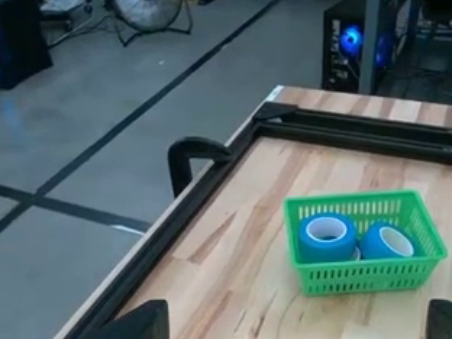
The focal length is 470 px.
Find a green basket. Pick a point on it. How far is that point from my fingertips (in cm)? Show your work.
Where the fingertips would meet: pixel (301, 319), depth ≈ 11.0 cm
Green basket: pixel (394, 206), depth ≈ 53.8 cm
Forward = object depth − fingertip depth = 53.8 − 11.0 = 42.8 cm
Right of the fingertips ≈ 14.7 cm
Down from the fingertips ≈ -5.5 cm
Distance = √(forward² + right² + down²) = √(42.8² + 14.7² + (-5.5)²) = 45.6 cm
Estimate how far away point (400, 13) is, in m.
2.451
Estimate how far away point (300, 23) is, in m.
3.858
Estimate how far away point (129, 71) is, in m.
3.287
